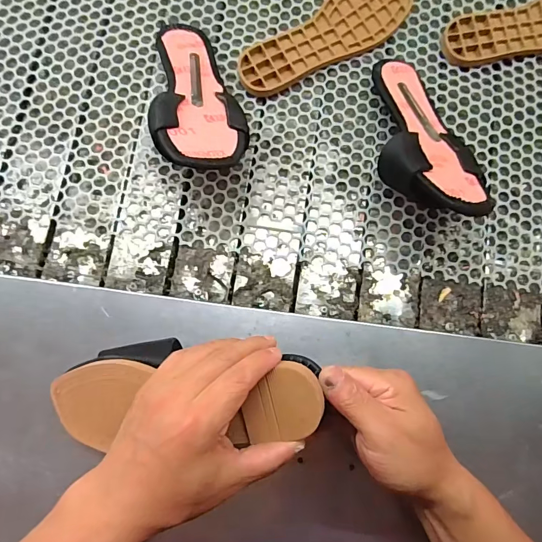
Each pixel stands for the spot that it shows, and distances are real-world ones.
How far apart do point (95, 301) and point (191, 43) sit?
301 mm

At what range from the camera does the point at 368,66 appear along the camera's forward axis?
1.498ft

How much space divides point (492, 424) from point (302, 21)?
1.601 ft

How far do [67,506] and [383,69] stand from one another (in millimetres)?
494

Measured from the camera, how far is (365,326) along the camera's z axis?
356mm

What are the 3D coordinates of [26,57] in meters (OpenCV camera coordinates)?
(-0.273, -0.237, 0.464)

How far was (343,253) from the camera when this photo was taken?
0.404 m

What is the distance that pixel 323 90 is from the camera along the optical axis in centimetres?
45.2

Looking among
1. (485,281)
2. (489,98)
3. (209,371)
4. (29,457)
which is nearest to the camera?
(209,371)

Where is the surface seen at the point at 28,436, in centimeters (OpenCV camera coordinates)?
(-21.7, 15.0, 33.9)

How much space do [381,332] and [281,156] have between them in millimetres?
220

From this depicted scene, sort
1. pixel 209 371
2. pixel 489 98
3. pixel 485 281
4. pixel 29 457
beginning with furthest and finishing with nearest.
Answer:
pixel 489 98 > pixel 485 281 > pixel 29 457 > pixel 209 371

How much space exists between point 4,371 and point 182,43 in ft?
1.261

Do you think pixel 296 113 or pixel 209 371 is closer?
pixel 209 371

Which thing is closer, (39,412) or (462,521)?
(462,521)

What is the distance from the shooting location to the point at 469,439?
0.333 meters

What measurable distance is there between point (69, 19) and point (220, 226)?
0.305 m

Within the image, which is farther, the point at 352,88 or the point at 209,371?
the point at 352,88

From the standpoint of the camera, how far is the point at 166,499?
0.206 metres

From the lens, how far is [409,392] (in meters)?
0.255

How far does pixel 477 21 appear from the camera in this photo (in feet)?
1.500

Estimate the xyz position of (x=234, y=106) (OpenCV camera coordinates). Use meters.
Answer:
(-0.036, -0.164, 0.402)

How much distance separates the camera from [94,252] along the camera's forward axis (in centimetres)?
41.1
